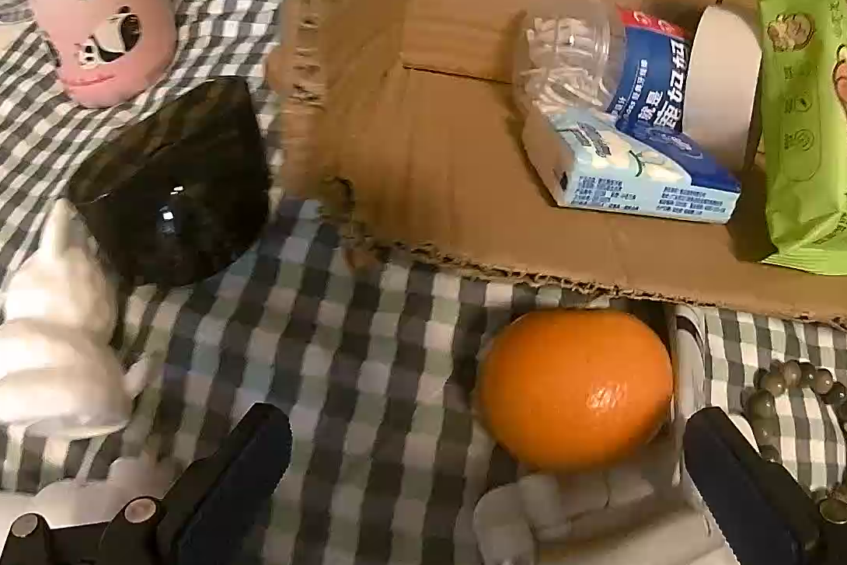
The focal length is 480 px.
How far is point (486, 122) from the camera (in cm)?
18.6
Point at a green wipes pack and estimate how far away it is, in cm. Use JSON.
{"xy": [825, 156], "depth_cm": 13.4}
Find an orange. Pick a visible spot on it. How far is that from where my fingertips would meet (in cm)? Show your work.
Where the fingertips would meet: at (487, 397), depth ≈ 13.1 cm
Orange: at (575, 388), depth ≈ 11.8 cm
Forward = object depth - fingertip depth = 11.8 - 13.1 = -1.3 cm
Right of the fingertips ≈ 2.2 cm
Down from the fingertips ≈ -0.6 cm
Total distance = √(forward² + right² + down²) = √((-1.3)² + 2.2² + (-0.6)²) = 2.6 cm
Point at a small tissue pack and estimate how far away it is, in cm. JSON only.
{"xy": [649, 170], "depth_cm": 14.3}
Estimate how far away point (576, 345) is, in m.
0.121
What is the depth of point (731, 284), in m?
0.143
